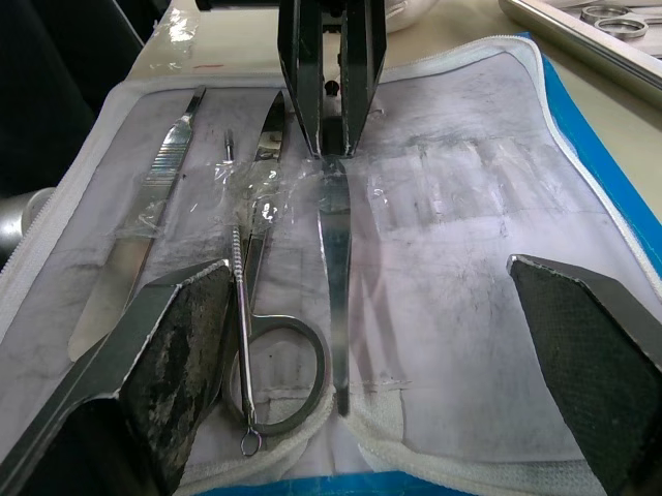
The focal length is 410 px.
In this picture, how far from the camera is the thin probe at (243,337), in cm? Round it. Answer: Approx. 9 cm
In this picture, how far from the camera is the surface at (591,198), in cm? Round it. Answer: Approx. 11 cm
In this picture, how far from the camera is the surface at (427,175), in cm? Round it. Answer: Approx. 12 cm
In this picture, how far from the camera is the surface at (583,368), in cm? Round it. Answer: Approx. 7 cm
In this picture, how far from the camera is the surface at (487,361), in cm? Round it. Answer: Approx. 8 cm
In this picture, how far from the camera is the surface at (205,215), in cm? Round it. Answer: Approx. 12 cm
